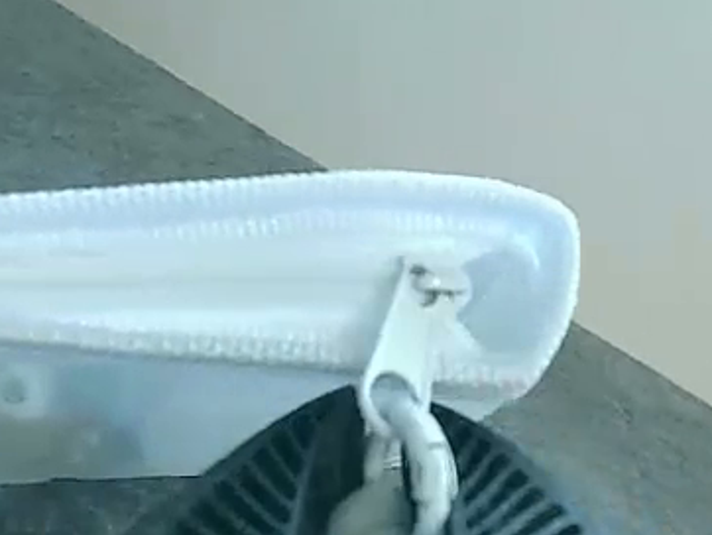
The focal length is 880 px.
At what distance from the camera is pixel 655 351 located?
500 mm

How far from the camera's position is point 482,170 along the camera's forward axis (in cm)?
50.1

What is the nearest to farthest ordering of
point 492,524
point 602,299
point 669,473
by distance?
point 492,524 → point 669,473 → point 602,299

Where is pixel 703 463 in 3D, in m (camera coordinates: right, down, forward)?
(0.175, 0.099, 0.437)

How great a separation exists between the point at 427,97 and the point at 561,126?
0.077 m

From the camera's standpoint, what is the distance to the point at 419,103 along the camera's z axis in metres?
0.500

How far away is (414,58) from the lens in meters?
0.491

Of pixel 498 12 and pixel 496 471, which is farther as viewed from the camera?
pixel 498 12

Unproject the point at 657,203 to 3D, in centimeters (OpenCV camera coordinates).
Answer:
(16.7, -3.5, 47.6)

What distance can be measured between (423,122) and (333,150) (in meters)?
0.061

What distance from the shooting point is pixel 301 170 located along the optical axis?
20.58 inches

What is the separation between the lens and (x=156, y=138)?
0.487 m

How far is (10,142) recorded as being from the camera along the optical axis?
1.421ft

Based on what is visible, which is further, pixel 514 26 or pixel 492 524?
pixel 514 26

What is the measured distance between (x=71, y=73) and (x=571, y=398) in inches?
12.74

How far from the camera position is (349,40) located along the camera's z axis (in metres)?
0.503

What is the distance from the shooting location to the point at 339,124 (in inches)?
20.68

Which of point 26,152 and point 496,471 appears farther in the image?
point 26,152

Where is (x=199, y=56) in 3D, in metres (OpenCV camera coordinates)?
(-0.094, -0.128, 0.546)

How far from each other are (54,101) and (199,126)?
0.254 ft

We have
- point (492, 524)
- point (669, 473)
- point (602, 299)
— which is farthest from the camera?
point (602, 299)

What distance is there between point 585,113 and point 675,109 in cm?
4.7

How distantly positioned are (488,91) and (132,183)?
0.193m
